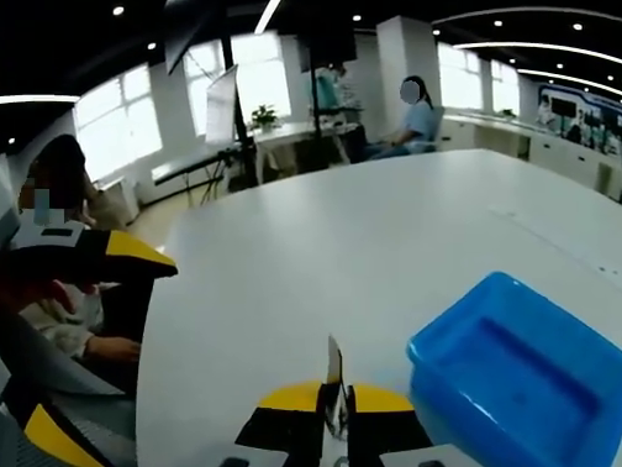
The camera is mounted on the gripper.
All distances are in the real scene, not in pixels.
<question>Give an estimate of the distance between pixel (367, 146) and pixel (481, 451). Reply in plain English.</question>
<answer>The segment joining pixel (367, 146) and pixel (481, 451) has a length of 2.465 m.</answer>
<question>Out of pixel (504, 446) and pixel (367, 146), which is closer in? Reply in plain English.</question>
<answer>Checking pixel (504, 446) against pixel (367, 146), the one with less depth is pixel (504, 446).</answer>
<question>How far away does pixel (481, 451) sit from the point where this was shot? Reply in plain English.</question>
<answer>Measured from the camera, pixel (481, 451) is 0.094 m away.</answer>
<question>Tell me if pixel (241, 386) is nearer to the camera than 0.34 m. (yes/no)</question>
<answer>Yes.</answer>
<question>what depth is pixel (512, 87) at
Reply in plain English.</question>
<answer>By my estimate, pixel (512, 87) is 3.714 m from the camera.</answer>
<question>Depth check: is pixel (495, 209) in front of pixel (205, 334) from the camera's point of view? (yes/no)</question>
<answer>No.</answer>
